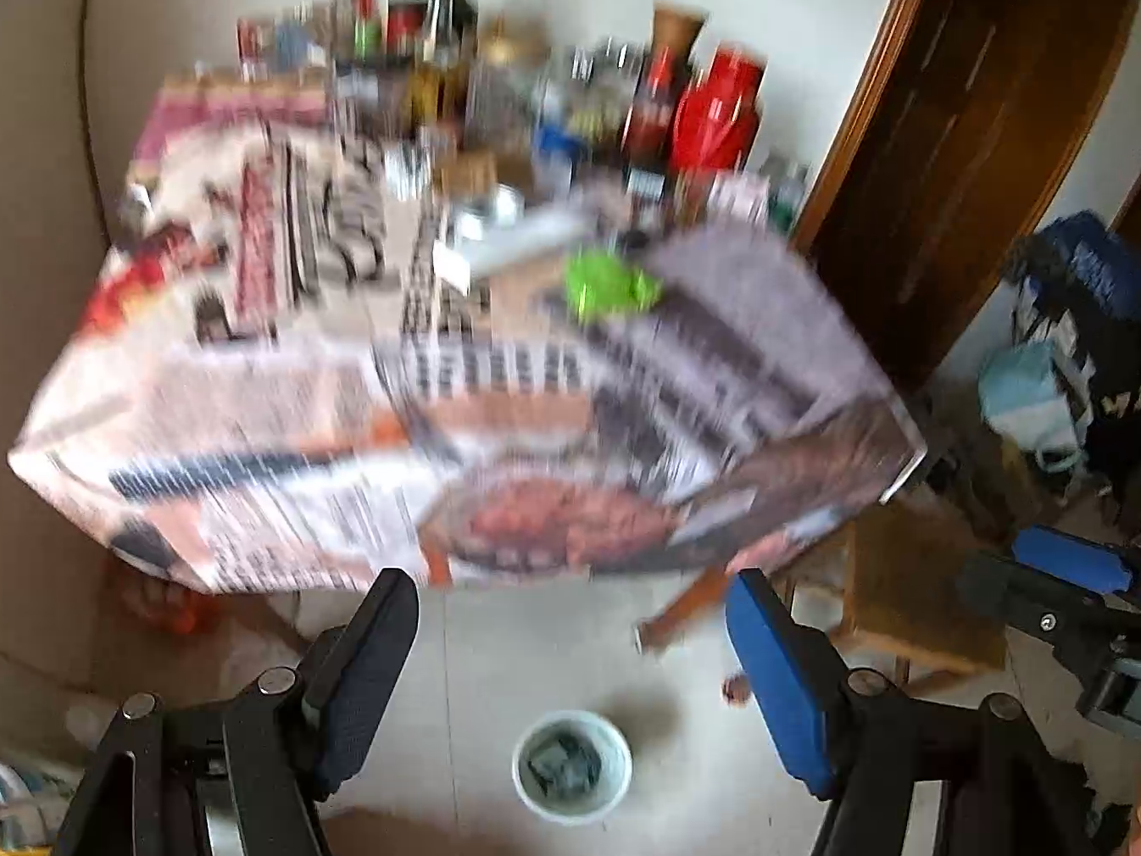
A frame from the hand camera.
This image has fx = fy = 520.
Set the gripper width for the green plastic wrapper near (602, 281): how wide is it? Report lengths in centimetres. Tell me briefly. The breadth of the green plastic wrapper near (602, 281) is about 6.9cm.
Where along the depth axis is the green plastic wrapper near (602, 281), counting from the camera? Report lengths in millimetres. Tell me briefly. Along the camera's viewing axis, the green plastic wrapper near (602, 281) is 401mm out.
